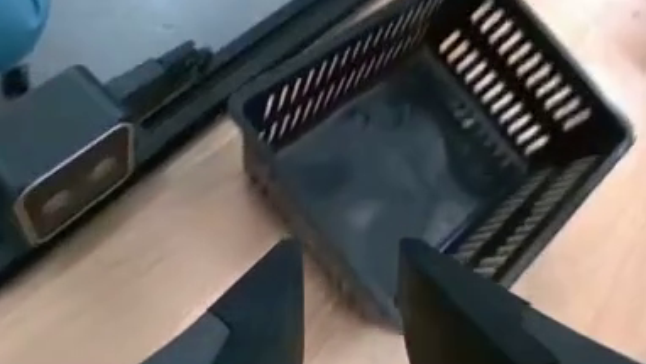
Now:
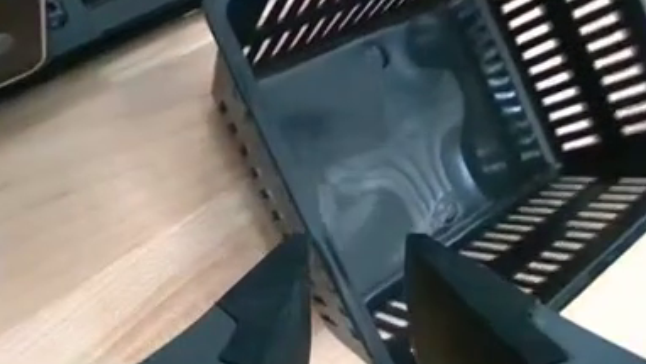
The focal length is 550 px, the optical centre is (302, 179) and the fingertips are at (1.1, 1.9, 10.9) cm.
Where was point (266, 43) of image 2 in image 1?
[274, 126]
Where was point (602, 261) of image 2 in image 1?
[557, 223]
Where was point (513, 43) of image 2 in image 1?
[463, 82]
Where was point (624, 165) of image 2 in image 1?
[573, 152]
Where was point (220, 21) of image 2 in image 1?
[241, 117]
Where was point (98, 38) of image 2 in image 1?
[161, 149]
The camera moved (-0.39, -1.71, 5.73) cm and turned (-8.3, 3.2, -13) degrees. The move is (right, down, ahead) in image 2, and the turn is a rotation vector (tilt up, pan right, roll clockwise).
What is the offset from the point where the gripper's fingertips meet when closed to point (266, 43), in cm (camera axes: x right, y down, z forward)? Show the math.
In image 1: (274, 126)
Lens distortion: small
Without the rotation = (274, 126) rotated by (8.3, -3.2, 13) degrees = (264, 35)
Shift in y = 35 - 43 = -8 px, too small to triangulate
Depth by eye ~ 15.6 cm
Right of the camera = (x - centre x) * depth / focal length = (266 - 302) * 15.6 / 550 = -1.0 cm
Down from the camera = (y - centre y) * depth / focal length = (43 - 179) * 15.6 / 550 = -3.9 cm
From the fingertips = (right, down, depth) - fingertips = (-1.0, -3.9, 15.6) - (1.1, 1.9, 10.9) = (-2.1, -5.8, 4.7) cm
Is that point where the fingertips would close? no
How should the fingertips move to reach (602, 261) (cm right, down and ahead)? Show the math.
In image 1: (557, 223)
Lens distortion: small
Without the rotation = (557, 223) rotated by (8.3, -3.2, 13) degrees = (512, 195)
Shift in x = 512 - 602 = -90 px
Pixels from centre = 512 - 302 = 210 px
Depth = (focal length * move right - pixels from centre * move ahead) / shift = (550 * (-0.39) - 210 * 5.73) / (-90) = (-214.5 - 1203.3) / (-90) = -1417.8 / (-90) = 15.8 cm
Right of the camera = (x - centre x) * depth / focal length = (602 - 302) * 15.8 / 550 = 8.6 cm
Down from the camera = (y - centre y) * depth / focal length = (261 - 179) * 15.8 / 550 = 2.4 cm
From the fingertips = (right, down, depth) - fingertips = (8.6, 2.4, 15.8) - (1.1, 1.9, 10.9) = (7.5, 0.5, 4.9) cm
Is that point where the fingertips would close? no
